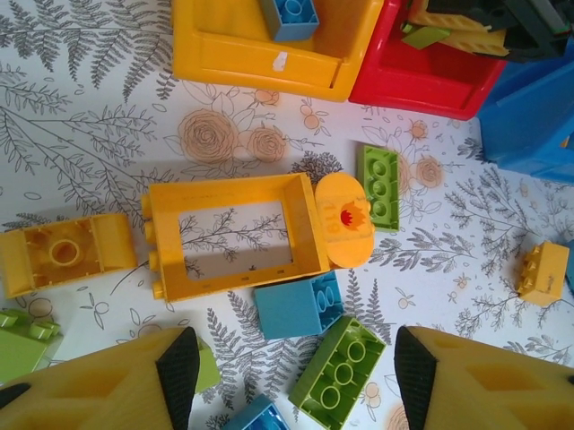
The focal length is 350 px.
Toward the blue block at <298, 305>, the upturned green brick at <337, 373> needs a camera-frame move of 3 cm left, 5 cm up and 2 cm back.
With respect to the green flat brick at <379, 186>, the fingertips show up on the left side of the frame.
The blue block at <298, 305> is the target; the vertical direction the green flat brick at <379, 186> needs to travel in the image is down.
